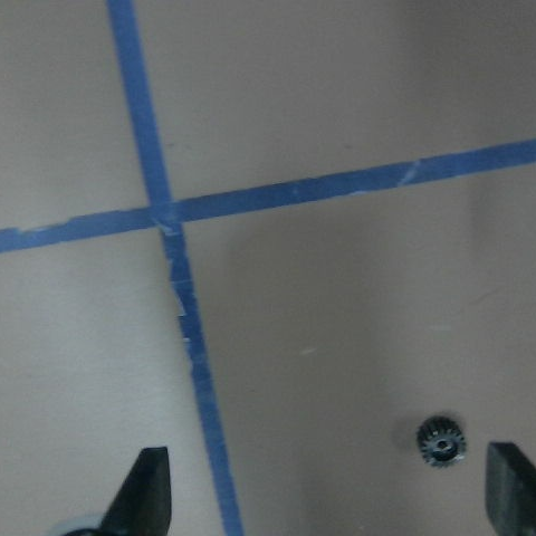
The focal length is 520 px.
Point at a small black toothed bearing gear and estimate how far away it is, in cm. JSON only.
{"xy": [441, 440], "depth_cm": 25.0}
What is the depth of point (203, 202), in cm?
22.0
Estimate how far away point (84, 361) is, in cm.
24.0
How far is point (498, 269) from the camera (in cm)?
23.0
